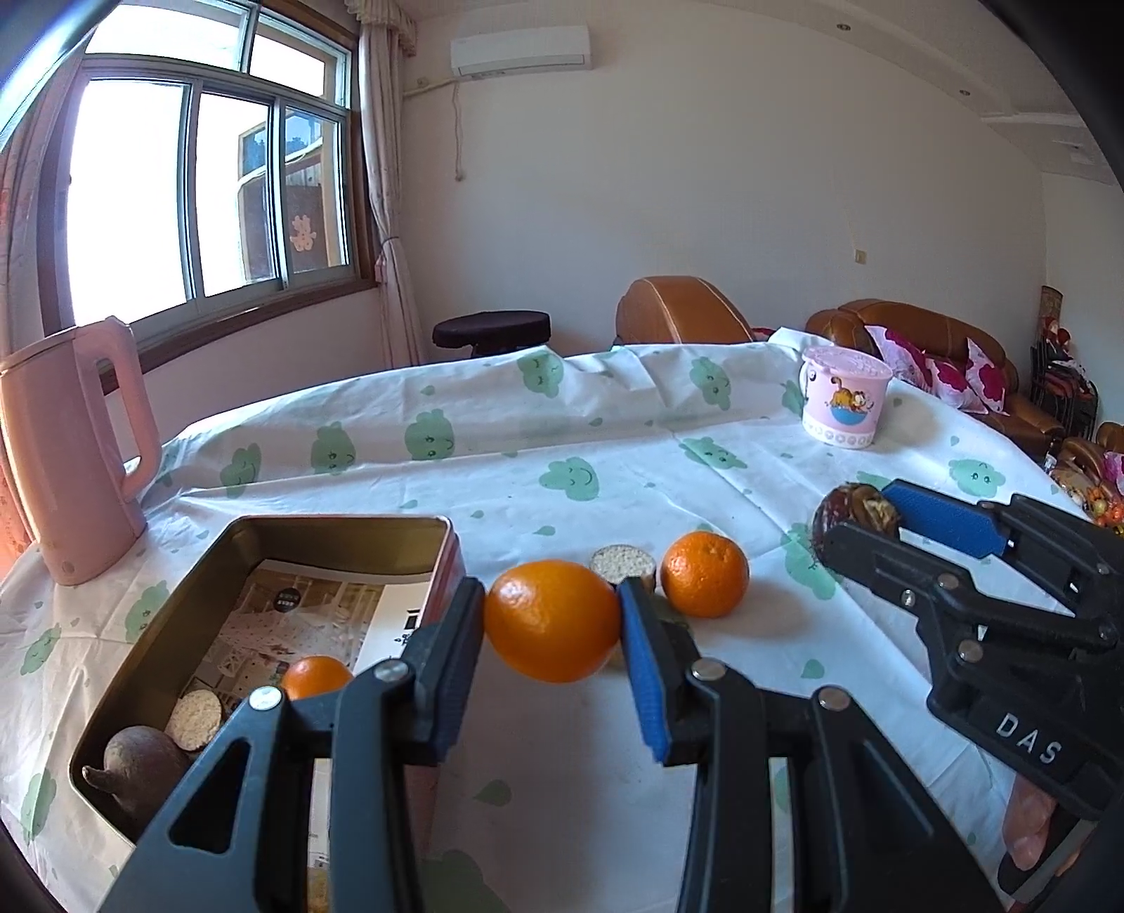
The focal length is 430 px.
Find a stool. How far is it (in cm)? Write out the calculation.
Pixel: (492, 329)
Endpoints: (432, 340), (551, 326)
Apparent size = sqrt((551 - 432)^2 + (340 - 326)^2) = 120 px
Physical size ≈ 57.7 cm
Depth = focal length * physical size / apparent size = 430 * 57.7 / 120 = 206.8 cm
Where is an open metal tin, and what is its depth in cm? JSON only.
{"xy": [338, 520], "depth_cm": 21.2}
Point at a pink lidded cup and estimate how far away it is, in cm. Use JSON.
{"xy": [841, 407], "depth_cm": 34.2}
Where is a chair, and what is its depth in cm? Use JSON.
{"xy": [675, 310], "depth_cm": 125.6}
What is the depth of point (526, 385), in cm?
39.7
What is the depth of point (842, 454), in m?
0.349
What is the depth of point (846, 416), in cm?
34.3
